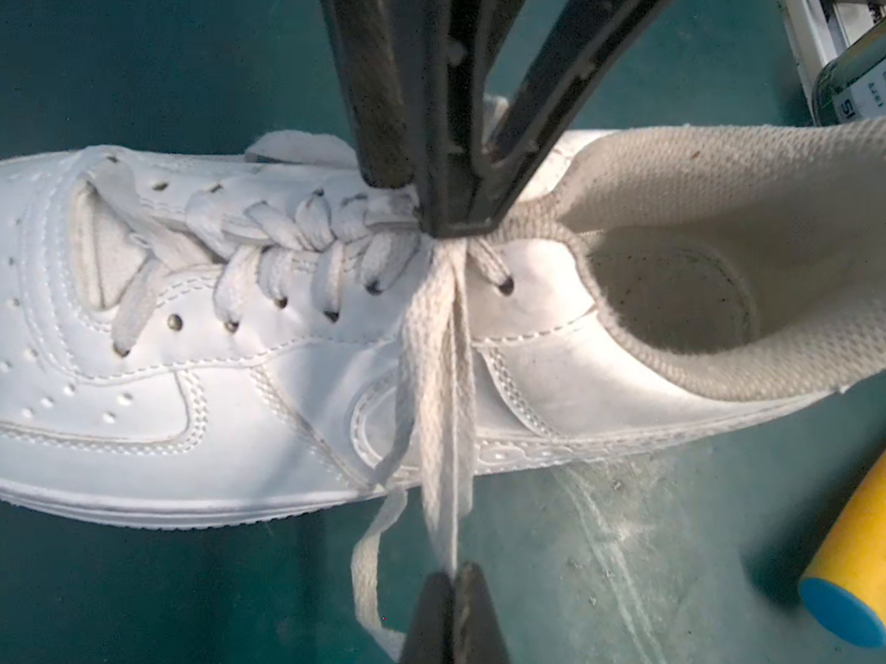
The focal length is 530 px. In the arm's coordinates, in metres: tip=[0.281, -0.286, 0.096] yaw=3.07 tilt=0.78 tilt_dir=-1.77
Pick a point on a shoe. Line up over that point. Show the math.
Shoe: at (143, 340)
Going straight down, the gripper lands at: (414, 534)
Error right in the image ≈ -0.064 m
Error up in the image ≈ 0.046 m
Image right, in the arm's axes = (cos(yaw), sin(yaw)) = (cos(3.07), sin(3.07)) = (-0.997, 0.072)
Image up, in the arm's axes = (-sin(yaw), cos(yaw)) = (-0.072, -0.997)
Move = error right × image right + error up × image up = -0.064 × (-0.997, 0.072) + 0.046 × (-0.072, -0.997) = (0.060, -0.050) m
New position = tip + move = (0.281, -0.286) + (0.060, -0.050) = (0.341, -0.336) m
Distance to move = √(0.060² + (-0.050)²) = 0.078 m
Lined up to begin with (within 0.02 m)? 0.078 ≥ 0.02, so no
